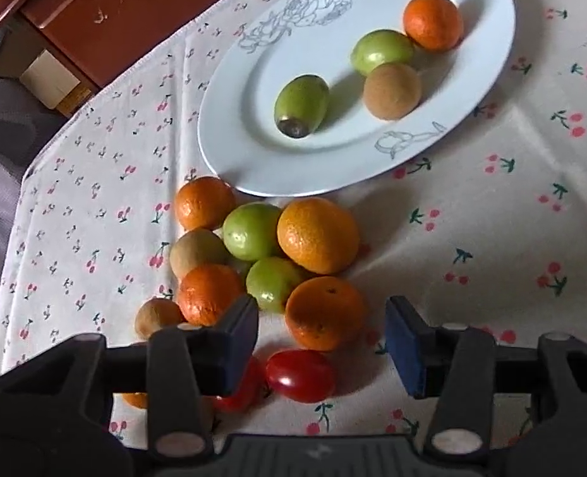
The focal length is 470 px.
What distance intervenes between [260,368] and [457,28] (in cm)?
18.8

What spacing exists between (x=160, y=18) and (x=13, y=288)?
288 millimetres

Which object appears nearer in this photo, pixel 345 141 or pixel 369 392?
pixel 369 392

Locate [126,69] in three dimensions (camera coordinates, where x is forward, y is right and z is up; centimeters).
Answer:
(44.2, -17.5, 17.0)

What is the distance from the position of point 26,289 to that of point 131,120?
17.3cm

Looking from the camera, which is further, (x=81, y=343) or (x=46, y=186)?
(x=46, y=186)

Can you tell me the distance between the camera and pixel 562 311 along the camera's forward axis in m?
0.140

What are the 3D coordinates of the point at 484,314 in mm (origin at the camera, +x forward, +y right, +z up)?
(157, 68, -28)

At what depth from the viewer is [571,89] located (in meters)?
0.177

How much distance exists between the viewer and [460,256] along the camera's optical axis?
0.566 ft

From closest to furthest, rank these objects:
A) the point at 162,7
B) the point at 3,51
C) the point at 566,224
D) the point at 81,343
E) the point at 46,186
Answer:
the point at 81,343 < the point at 566,224 < the point at 162,7 < the point at 46,186 < the point at 3,51

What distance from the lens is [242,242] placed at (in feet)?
0.697

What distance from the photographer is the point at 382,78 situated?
0.205 meters

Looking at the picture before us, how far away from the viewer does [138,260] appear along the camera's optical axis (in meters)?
0.285

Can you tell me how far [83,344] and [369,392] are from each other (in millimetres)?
113

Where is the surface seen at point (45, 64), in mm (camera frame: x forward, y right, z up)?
(535, -337, 224)

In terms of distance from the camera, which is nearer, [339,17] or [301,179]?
[301,179]

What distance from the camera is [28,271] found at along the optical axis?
363 mm

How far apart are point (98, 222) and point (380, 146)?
23.0 cm

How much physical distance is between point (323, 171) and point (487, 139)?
0.077 meters

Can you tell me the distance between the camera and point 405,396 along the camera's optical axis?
0.522 ft

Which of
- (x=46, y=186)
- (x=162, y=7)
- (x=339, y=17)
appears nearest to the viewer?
(x=339, y=17)

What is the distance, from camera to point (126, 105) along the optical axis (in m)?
0.411
